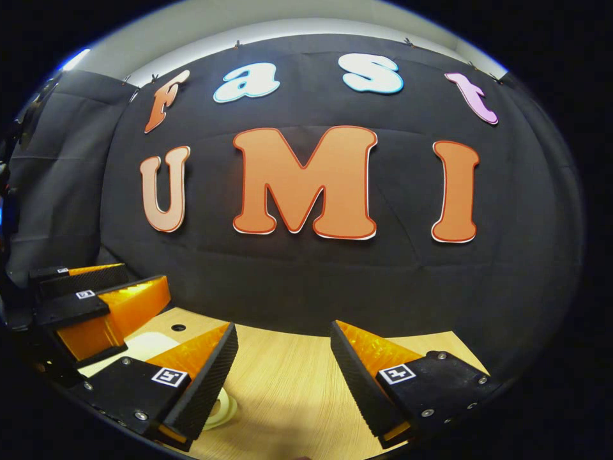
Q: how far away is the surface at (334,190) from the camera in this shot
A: I'd say 46.1cm.
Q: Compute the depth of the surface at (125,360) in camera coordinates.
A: Close to 5.2cm.
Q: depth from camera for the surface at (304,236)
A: Looks like 49.6cm.
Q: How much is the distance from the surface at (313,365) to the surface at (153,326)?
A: Just about 55.5cm.
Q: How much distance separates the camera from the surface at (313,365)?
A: Close to 45.1cm.
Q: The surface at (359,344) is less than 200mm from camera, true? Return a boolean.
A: true
